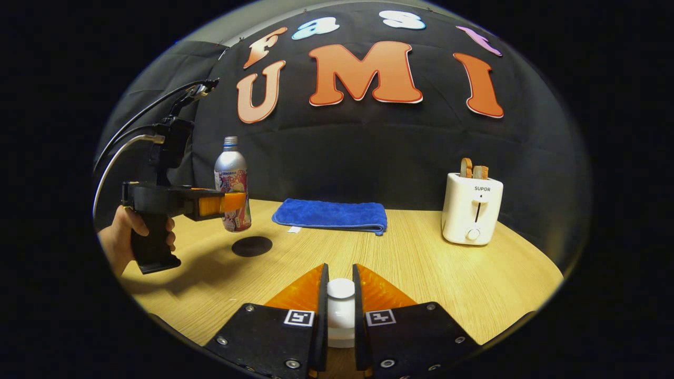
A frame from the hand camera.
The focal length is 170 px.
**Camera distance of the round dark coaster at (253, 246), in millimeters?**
I'd say 314 millimeters.

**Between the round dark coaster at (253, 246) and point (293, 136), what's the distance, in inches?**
Around 16.6 inches.

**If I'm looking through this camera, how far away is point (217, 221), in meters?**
0.425 meters.

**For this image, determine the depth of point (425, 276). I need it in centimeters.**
About 20.9 centimeters from the camera.

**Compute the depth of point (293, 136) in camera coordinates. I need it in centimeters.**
It's 53.8 centimeters away.

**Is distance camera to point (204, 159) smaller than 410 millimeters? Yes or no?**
no

